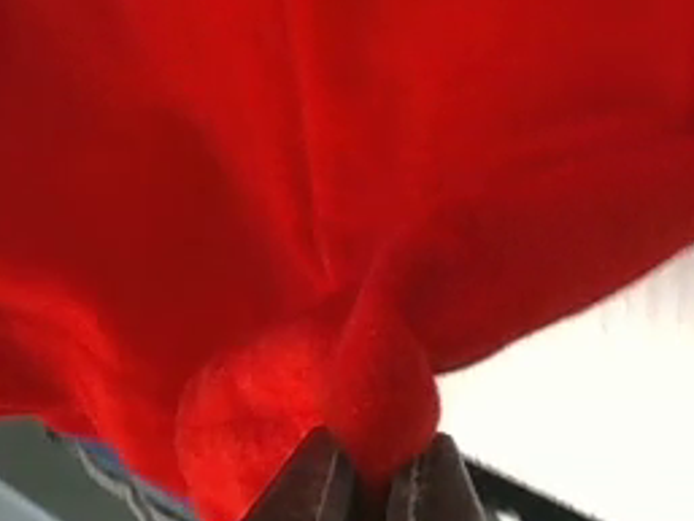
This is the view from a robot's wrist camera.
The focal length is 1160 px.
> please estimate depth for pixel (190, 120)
The depth is 25.1 centimetres.
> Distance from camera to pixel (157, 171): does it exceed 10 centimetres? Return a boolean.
true
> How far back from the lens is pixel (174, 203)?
Roughly 25.3 centimetres from the viewpoint.
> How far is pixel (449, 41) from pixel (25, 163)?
About 11.0 centimetres apart.
